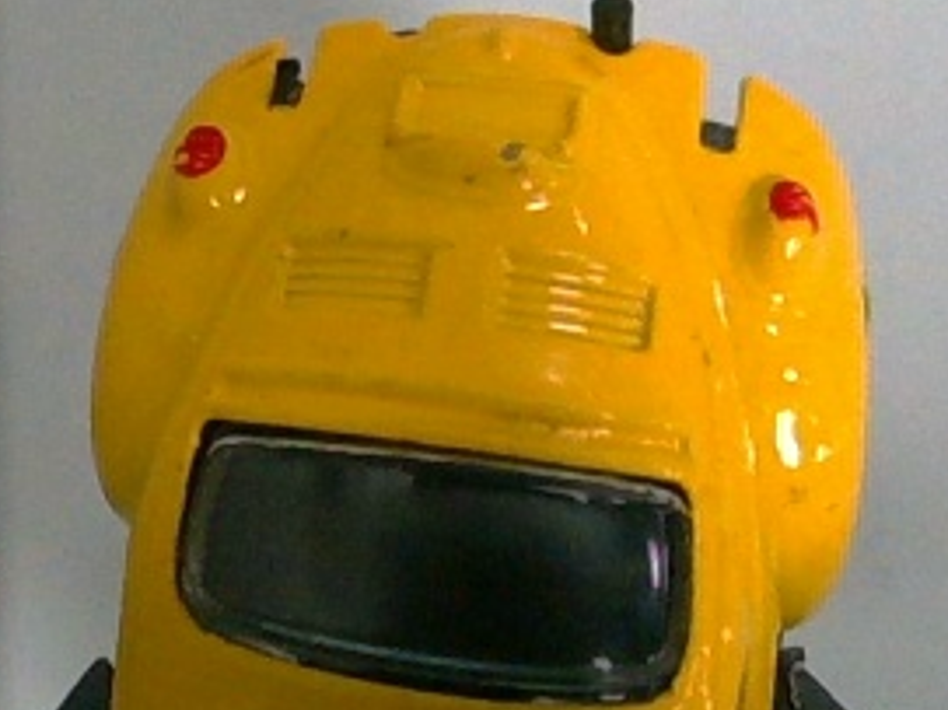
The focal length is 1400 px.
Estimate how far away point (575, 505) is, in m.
0.070
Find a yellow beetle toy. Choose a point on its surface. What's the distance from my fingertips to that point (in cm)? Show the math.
Where the fingertips would meet: pixel (407, 678), depth ≈ 10.2 cm
Yellow beetle toy: pixel (470, 680), depth ≈ 7.0 cm
Forward = object depth - fingertip depth = 7.0 - 10.2 = -3.2 cm
Right of the fingertips ≈ 0.0 cm
Down from the fingertips ≈ -0.7 cm
Total distance = √(forward² + right² + down²) = √((-3.2)² + 0.0² + (-0.7)²) = 3.3 cm
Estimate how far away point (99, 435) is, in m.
0.087
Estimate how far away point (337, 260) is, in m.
0.077
